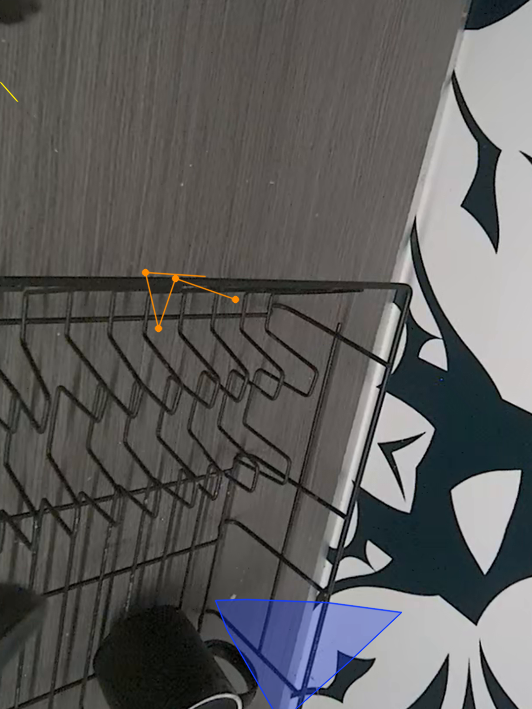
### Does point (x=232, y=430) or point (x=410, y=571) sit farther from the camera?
point (x=410, y=571)

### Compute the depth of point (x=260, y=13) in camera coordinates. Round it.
40 cm

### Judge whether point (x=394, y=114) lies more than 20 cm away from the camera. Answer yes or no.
yes

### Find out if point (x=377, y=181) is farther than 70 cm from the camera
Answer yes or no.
no

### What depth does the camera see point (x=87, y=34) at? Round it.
35 cm

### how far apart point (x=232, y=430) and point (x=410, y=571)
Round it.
27 cm

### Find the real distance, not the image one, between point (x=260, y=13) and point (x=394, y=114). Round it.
15 cm

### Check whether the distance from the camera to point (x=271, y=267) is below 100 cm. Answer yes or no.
yes

